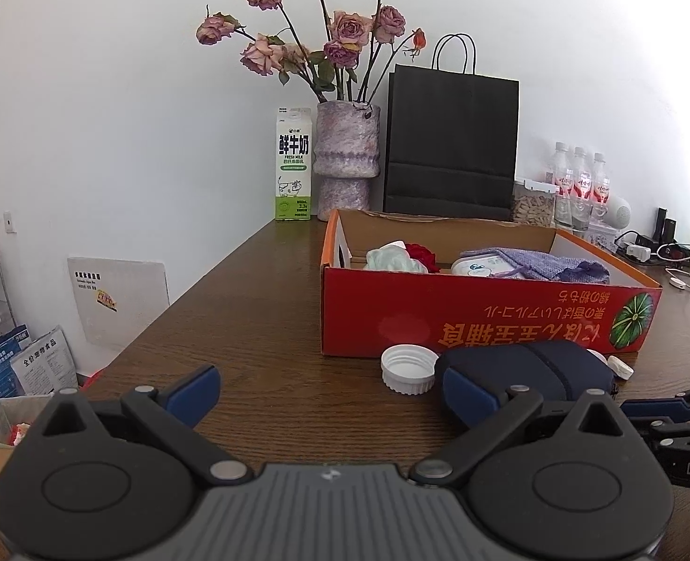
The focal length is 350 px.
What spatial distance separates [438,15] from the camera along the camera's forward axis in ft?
1.978

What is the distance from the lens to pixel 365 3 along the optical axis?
60.7 cm

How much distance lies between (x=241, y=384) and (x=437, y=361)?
5.18 inches

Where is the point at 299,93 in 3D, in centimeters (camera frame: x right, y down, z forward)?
(-9.8, -41.6, 70.1)

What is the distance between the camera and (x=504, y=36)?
0.601 metres

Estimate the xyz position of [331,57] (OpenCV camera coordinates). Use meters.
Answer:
(-0.019, -0.373, 0.503)

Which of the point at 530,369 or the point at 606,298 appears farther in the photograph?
the point at 606,298

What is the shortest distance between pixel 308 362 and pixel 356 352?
0.119ft

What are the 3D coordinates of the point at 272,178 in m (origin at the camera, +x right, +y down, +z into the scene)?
(-0.165, -0.235, 0.775)

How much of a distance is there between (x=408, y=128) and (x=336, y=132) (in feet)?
0.444

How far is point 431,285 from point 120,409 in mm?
198

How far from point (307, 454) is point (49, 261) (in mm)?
1282

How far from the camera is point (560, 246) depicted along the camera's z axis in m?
0.431

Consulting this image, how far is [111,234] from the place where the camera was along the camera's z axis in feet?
2.825

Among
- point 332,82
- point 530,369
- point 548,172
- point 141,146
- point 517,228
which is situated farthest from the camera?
point 141,146

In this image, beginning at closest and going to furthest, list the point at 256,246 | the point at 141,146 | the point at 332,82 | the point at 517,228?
the point at 517,228 → the point at 256,246 → the point at 332,82 → the point at 141,146

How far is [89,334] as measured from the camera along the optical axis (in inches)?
39.58

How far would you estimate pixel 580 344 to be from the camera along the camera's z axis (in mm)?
254

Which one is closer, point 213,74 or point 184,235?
point 213,74

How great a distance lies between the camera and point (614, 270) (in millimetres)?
314

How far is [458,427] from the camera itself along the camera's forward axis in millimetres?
194

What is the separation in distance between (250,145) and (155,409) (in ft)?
2.542

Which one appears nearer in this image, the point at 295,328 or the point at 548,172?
the point at 295,328
